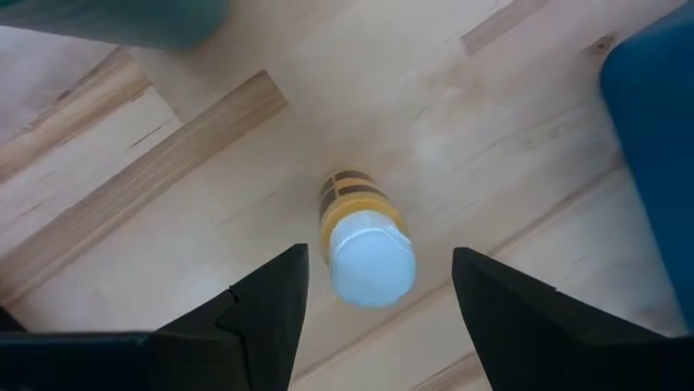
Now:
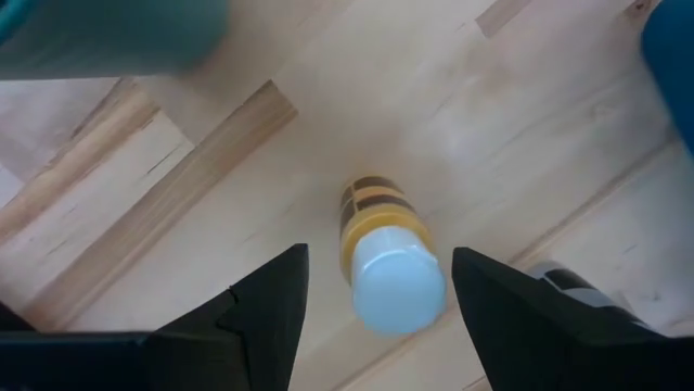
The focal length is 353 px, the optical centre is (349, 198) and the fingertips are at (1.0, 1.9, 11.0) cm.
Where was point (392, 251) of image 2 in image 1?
[370, 229]
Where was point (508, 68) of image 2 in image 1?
[485, 86]
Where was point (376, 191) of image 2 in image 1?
[357, 182]
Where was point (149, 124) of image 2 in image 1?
[138, 97]
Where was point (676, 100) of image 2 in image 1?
[624, 131]
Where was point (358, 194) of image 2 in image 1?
[339, 183]
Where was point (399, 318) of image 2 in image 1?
[373, 293]
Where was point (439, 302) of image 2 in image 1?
[411, 279]
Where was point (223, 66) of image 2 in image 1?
[220, 51]
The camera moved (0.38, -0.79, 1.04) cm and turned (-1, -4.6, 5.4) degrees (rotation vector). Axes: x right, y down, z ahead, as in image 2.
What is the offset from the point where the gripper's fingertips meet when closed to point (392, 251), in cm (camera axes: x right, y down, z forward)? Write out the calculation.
In image 1: (370, 229)
Lens distortion: small
With the camera's turn undone = (370, 229) rotated by (1, 4.6, -5.4) degrees = (401, 220)
Parallax in y = 220 - 251 = -31 px
Pixels from centre = 220 - 198 = 22 px
Depth = (focal length * move down - pixels from centre * move ahead) / parallax = (353 * (-0.79) - 22 * 1.04) / (-31) = (-278.87 - 22.88) / (-31) = -301.75 / (-31) = 9.7 cm
Right of the camera = (x - centre x) * depth / focal length = (392 - 349) * 9.7 / 353 = 1.2 cm
Down from the camera = (y - centre y) * depth / focal length = (251 - 198) * 9.7 / 353 = 1.5 cm
Offset = (right, down, depth) - fingertips = (1.2, 1.5, 9.7) - (1.0, 1.9, 11.0) = (0.2, -0.4, -1.3) cm
Would closing now pinch that exact spot? yes
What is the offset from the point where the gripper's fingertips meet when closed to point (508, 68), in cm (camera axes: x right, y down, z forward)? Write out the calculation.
In image 1: (485, 86)
Lens distortion: small
With the camera's turn undone = (485, 86) rotated by (1, 4.6, -5.4) degrees = (507, 61)
Parallax in y = 61 - 68 = -7 px, too small to triangulate
Depth ≈ 17.9 cm
Right of the camera = (x - centre x) * depth / focal length = (508 - 349) * 17.9 / 353 = 8.1 cm
Down from the camera = (y - centre y) * depth / focal length = (68 - 198) * 17.9 / 353 = -6.6 cm
Offset = (right, down, depth) - fingertips = (8.1, -6.6, 17.9) - (1.0, 1.9, 11.0) = (7.1, -8.5, 6.9) cm
Would closing now pinch that exact spot? no
